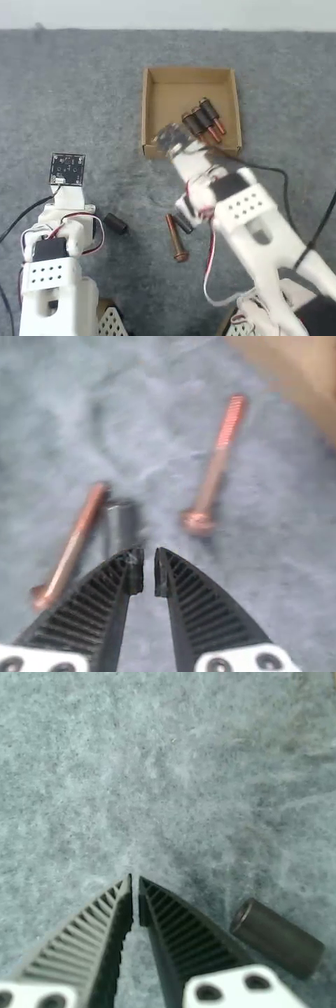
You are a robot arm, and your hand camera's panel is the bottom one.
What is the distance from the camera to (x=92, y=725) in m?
0.157

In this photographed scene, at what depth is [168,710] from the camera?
0.155 meters

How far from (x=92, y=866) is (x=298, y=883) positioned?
0.092 metres

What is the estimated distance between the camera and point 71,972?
0.082 m

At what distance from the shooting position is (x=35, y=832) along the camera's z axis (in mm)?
152

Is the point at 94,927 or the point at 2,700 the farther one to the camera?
the point at 2,700

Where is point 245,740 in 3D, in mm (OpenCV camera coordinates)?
(36, -46, 147)

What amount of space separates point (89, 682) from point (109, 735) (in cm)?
3.1

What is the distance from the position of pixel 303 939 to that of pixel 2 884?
135 millimetres

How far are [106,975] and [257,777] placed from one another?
10.5cm

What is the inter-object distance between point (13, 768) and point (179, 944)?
12.2 cm

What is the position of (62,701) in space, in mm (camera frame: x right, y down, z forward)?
(-53, -70, 161)

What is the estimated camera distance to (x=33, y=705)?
0.162 m

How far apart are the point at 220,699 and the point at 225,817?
0.190ft

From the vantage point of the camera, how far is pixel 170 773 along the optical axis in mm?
150

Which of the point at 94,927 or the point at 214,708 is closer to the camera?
the point at 94,927

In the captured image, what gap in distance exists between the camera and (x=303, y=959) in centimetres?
11.9

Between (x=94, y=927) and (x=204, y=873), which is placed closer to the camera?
(x=94, y=927)

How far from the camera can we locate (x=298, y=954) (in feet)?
0.391

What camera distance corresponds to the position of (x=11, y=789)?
0.156 m

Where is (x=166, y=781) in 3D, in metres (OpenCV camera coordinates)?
(0.000, -0.028, 0.149)
